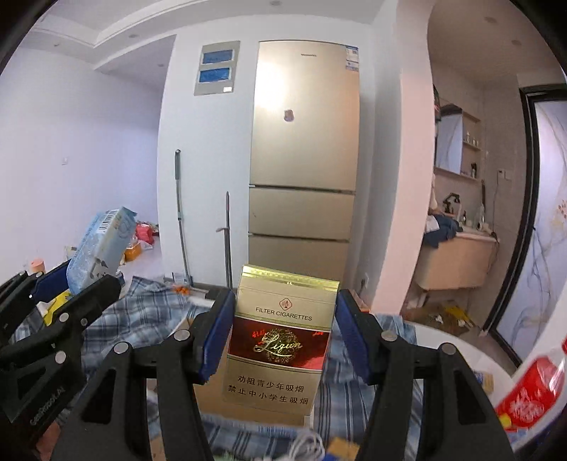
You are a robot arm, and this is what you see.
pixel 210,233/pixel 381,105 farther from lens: Pixel 210,233.
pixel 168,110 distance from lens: 5 feet.
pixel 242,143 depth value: 5 feet.
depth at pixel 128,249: 7 feet.
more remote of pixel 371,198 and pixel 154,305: Pixel 371,198.
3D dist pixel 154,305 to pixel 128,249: 8 feet.
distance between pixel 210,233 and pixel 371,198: 4 feet.
